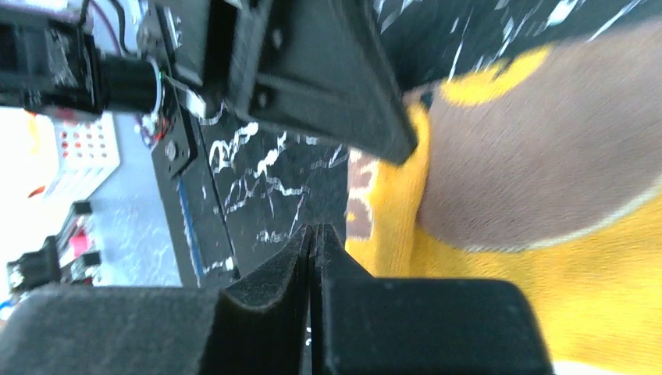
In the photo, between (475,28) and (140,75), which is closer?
(475,28)

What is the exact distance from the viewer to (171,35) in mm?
375

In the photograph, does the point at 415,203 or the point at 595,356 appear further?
the point at 415,203

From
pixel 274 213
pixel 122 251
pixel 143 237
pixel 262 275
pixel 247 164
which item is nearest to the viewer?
pixel 262 275

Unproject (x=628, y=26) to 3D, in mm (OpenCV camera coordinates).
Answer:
(105, -58, 119)

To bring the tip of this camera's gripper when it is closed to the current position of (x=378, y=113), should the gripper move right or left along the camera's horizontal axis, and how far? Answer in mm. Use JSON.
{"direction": "right", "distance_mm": 29}

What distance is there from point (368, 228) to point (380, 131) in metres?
0.05

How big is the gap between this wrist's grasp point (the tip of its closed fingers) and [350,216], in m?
0.04

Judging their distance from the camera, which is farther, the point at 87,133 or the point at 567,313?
the point at 87,133

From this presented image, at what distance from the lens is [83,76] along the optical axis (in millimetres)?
301

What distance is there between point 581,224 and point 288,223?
0.18 m

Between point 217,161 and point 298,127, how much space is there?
0.19 metres

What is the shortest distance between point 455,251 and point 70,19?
1.209ft

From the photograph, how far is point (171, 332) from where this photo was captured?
31 millimetres

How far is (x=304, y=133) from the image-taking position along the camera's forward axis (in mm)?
160

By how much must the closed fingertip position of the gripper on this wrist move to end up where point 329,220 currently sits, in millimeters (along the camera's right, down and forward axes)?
(7, 3, 77)

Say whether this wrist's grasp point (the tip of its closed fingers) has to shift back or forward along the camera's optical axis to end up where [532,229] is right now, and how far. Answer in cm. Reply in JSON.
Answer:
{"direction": "back", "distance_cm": 1.8}

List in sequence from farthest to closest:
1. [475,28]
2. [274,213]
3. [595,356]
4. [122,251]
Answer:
[122,251] → [274,213] → [475,28] → [595,356]

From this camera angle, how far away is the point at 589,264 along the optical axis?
119mm

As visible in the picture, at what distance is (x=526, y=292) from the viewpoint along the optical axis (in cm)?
13.3

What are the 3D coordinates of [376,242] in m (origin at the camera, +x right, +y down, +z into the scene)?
(0.023, 0.026, 0.173)

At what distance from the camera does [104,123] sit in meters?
0.52

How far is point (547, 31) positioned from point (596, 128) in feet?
0.16

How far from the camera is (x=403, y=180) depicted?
0.536 feet

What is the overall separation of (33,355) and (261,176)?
0.814ft

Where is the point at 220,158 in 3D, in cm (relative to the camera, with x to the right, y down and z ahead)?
(-10.3, -3.1, 31.5)

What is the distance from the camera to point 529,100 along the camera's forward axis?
0.411ft
